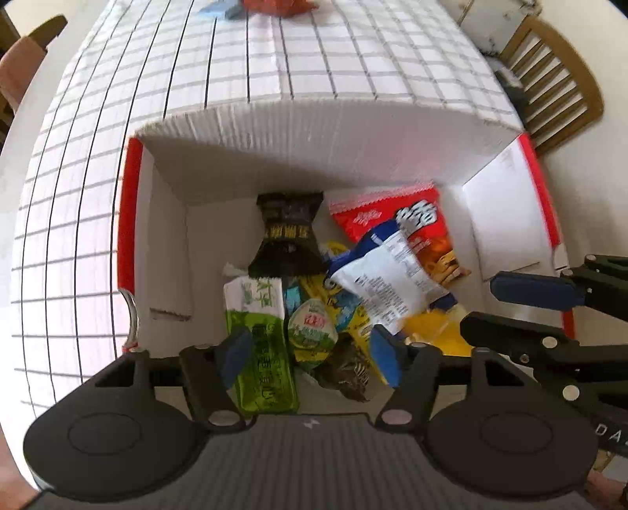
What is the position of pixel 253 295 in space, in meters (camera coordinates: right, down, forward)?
(-0.042, 0.025, 0.211)

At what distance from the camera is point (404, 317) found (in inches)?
7.55

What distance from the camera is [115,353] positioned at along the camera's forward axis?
0.210 meters

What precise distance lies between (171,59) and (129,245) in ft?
1.015

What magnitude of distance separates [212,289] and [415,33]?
46.1 centimetres

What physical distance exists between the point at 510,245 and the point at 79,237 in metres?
0.401

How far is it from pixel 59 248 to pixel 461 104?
19.63 inches

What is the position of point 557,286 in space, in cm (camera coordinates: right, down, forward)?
(14.2, 1.5, 12.4)

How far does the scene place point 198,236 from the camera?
0.236 m

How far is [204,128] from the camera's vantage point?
0.156 metres

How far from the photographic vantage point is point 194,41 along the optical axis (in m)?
0.294

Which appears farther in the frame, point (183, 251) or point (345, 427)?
point (183, 251)

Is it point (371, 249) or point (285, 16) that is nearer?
point (371, 249)

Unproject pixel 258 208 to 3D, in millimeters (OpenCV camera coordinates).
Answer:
(-44, -45, 244)

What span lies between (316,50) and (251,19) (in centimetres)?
12.3

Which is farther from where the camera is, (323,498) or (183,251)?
(183,251)

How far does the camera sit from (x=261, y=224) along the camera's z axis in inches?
9.58

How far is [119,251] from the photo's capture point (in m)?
0.125

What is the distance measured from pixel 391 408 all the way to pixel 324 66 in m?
0.357

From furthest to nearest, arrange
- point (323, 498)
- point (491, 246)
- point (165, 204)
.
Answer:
point (491, 246) → point (165, 204) → point (323, 498)

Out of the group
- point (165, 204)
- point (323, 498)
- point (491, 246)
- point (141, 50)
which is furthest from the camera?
point (141, 50)

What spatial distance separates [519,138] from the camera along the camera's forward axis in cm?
17.4

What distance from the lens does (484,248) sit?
248 mm
